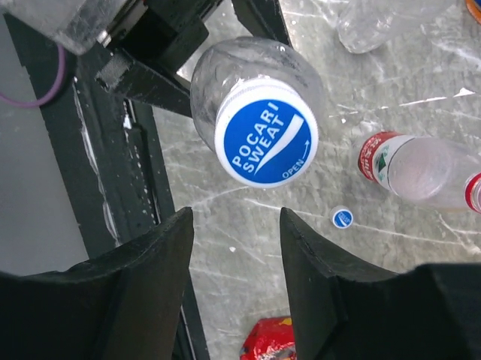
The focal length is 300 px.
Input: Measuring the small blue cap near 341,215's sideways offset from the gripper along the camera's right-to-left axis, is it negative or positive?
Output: negative
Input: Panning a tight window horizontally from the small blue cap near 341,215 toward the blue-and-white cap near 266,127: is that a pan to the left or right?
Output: left
